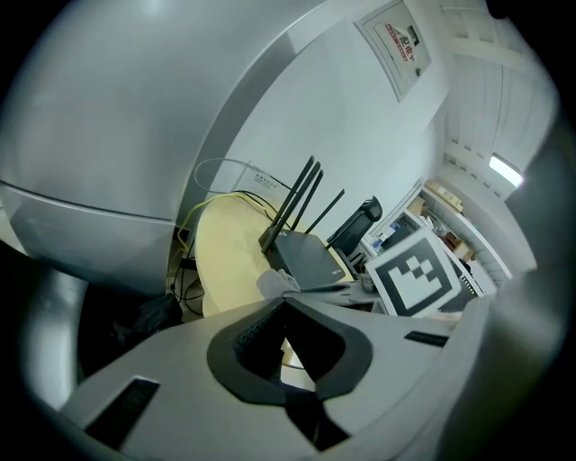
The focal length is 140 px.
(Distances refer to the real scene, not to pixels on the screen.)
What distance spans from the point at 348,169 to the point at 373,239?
1.290 meters

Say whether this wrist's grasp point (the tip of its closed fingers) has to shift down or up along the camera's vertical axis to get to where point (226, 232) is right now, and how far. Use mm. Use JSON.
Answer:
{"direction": "up", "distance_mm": 42}

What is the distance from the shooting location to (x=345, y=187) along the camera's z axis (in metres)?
0.775

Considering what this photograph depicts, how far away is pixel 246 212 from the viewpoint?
38.9 cm

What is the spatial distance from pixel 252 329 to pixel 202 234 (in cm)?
22.2

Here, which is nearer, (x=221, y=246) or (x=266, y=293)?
(x=266, y=293)

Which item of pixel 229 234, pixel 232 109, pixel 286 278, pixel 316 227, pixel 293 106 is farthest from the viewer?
pixel 316 227

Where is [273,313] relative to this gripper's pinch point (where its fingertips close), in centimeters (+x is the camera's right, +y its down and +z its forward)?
(-1.7, 0.6, -2.6)

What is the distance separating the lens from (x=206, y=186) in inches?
20.24

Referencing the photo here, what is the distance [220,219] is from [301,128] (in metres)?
0.477

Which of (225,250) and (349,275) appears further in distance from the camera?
(349,275)

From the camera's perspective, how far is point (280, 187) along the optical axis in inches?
24.23

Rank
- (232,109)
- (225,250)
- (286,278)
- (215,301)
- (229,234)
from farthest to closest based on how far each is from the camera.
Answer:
(232,109) > (229,234) > (225,250) > (286,278) > (215,301)

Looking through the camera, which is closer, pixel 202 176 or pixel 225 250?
pixel 225 250

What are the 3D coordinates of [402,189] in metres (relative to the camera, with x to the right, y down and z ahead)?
(1.453, -0.474, 1.360)

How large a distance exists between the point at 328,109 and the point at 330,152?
19.9cm

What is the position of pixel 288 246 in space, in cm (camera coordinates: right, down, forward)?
(0.5, 4.4, 31.0)

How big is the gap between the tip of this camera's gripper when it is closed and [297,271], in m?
0.156

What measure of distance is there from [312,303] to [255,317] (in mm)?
43

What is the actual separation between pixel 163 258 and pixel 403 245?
464mm

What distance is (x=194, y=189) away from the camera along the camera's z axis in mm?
516

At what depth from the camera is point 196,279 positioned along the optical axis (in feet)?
2.527

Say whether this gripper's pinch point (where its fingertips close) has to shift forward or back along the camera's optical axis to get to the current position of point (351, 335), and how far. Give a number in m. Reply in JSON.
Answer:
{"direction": "back", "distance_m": 0.060}

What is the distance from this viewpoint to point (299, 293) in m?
0.166

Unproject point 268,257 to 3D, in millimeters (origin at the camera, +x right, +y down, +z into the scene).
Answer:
(-39, 67, 290)

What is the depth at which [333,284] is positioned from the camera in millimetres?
194

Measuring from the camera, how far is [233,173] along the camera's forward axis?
51.7cm
